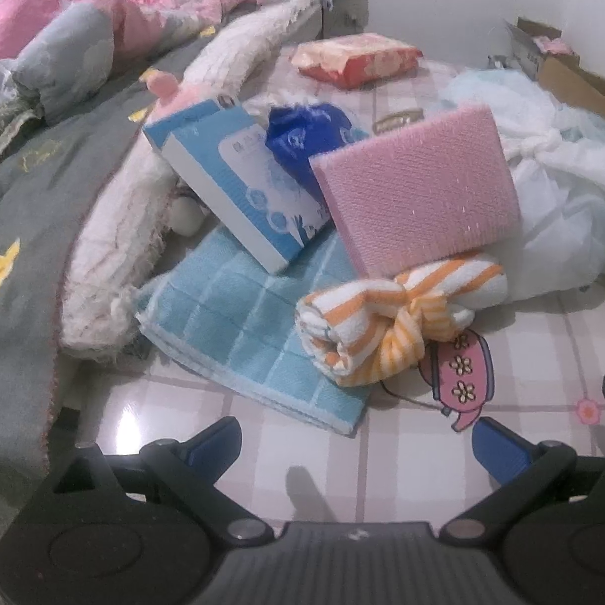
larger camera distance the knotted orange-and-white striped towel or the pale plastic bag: the pale plastic bag
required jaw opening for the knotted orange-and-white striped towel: 44 mm
